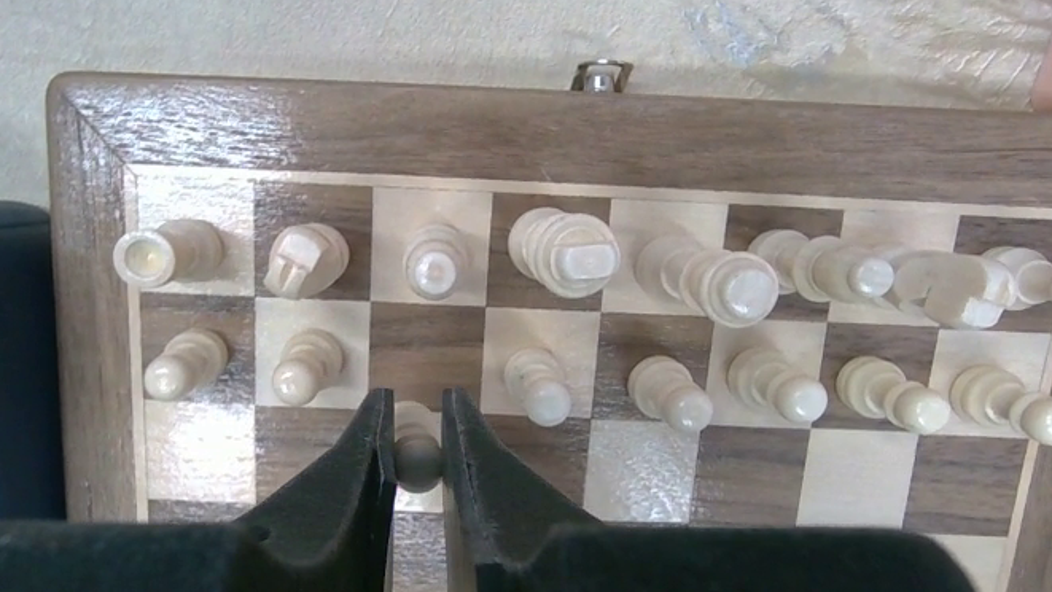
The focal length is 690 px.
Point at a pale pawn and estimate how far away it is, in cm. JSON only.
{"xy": [876, 389], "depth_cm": 17.6}
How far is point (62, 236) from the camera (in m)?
0.18
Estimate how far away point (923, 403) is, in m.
0.16
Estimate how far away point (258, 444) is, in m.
0.19
